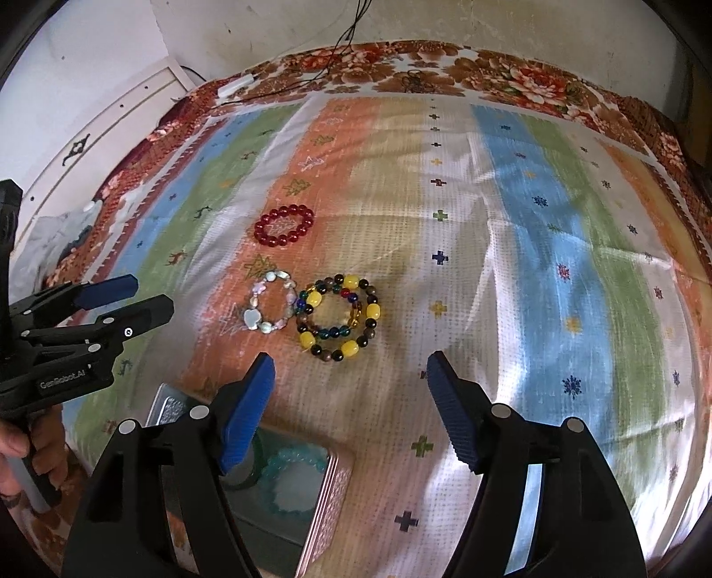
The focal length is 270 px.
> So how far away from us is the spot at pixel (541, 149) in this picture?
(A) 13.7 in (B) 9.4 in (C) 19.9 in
A
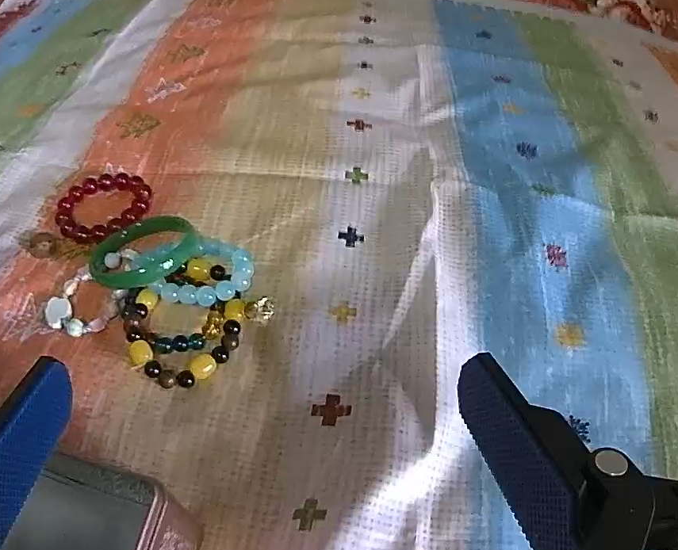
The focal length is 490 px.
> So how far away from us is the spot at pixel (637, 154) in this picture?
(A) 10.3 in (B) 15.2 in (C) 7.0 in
B
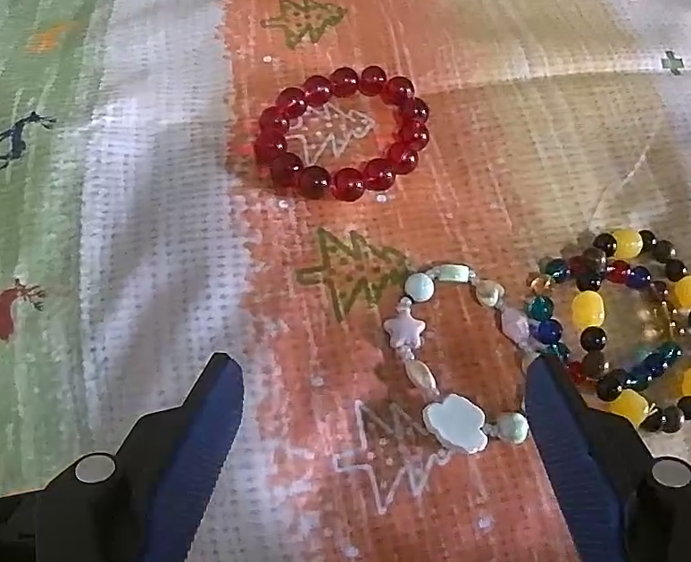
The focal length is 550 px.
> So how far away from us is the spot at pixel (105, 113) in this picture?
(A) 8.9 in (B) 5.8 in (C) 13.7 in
A
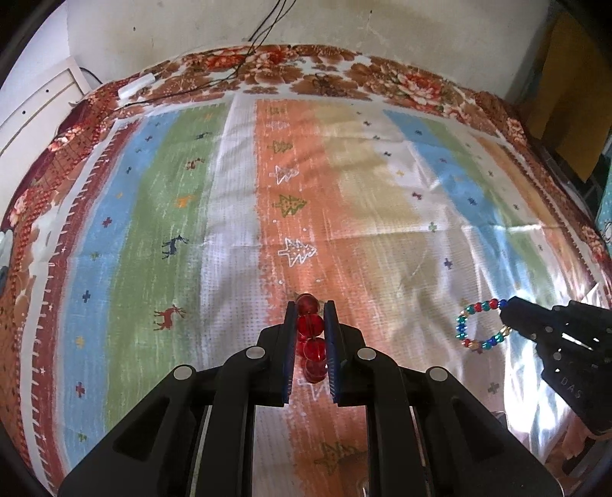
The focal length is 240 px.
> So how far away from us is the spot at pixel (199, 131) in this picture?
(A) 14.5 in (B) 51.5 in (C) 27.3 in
A
